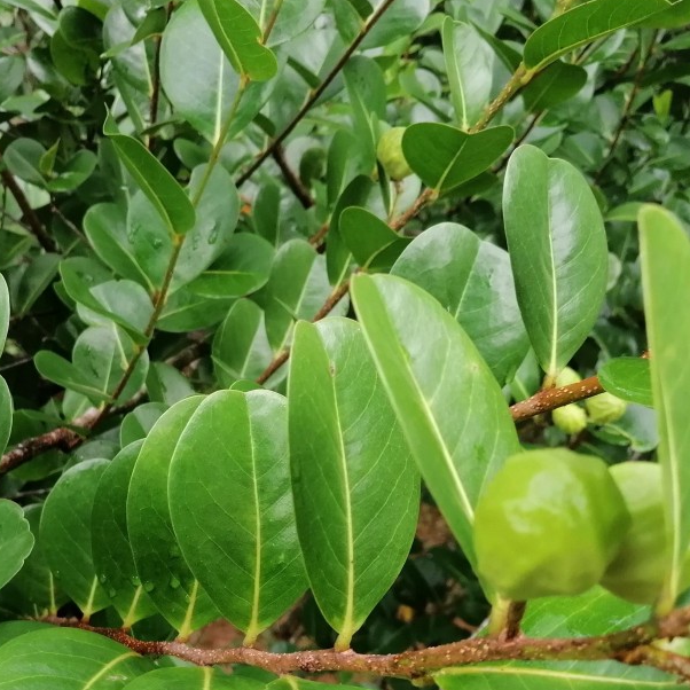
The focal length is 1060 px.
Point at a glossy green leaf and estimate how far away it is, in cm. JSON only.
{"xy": [679, 376], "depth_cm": 16.6}
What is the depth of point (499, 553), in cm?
17.8
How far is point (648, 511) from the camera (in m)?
0.19
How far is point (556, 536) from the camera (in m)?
0.17
